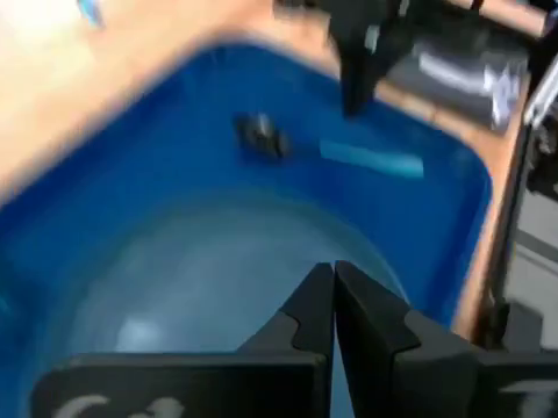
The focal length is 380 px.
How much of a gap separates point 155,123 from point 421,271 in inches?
11.85

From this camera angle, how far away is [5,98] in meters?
0.392

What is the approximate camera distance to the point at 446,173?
1.330 ft

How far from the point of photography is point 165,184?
1.167 ft

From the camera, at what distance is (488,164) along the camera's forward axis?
1.379 ft

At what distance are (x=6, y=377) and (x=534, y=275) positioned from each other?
1523 millimetres

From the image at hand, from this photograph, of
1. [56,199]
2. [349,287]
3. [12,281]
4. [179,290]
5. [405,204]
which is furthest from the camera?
[405,204]

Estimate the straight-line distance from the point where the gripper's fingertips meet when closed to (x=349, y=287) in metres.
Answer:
0.024

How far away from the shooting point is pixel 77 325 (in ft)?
0.833

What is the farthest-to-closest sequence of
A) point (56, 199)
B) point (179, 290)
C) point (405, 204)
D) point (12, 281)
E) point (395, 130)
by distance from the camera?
point (395, 130)
point (405, 204)
point (56, 199)
point (179, 290)
point (12, 281)

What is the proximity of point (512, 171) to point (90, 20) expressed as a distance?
1.761ft

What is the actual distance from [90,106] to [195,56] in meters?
0.128

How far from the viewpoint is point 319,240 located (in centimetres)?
31.5

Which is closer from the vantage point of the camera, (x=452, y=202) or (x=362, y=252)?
(x=362, y=252)

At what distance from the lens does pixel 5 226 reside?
0.313 m

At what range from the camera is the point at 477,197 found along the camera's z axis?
382mm

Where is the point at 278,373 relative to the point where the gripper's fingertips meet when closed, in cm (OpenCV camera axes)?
(-1.5, -0.5, -7.4)

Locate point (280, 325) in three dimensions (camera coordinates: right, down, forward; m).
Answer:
(0.000, 0.021, 0.067)

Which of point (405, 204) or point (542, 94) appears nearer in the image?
point (405, 204)

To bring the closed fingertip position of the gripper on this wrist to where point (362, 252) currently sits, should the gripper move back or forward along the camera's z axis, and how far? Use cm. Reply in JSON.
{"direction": "forward", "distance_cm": 19.1}

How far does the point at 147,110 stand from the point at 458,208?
338 millimetres

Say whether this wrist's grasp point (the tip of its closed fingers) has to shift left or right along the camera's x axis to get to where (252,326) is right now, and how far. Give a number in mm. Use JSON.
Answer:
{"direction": "left", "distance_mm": 35}

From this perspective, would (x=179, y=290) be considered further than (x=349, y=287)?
Yes

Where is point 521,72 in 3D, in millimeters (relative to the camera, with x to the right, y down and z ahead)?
(345, -194, 517)

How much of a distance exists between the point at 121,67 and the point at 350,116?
0.268 meters

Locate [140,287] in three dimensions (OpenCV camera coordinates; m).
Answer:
(-0.104, 0.059, 0.287)

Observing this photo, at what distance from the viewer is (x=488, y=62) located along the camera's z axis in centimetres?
51.9
